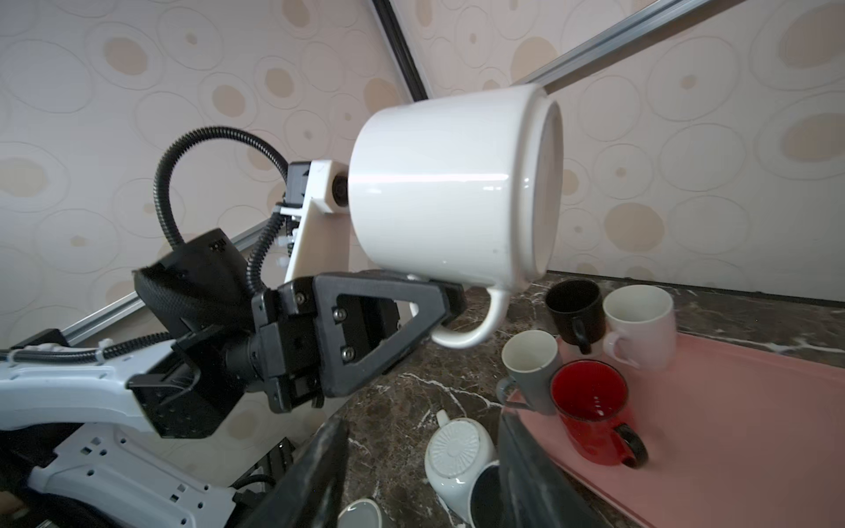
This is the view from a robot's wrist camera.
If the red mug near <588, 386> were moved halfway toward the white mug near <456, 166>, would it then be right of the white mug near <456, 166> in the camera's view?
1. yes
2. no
1
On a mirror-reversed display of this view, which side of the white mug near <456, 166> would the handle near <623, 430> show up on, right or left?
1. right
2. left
2
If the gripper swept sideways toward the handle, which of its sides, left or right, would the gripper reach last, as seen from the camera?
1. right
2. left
1
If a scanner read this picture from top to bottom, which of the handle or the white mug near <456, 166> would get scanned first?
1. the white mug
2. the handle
1
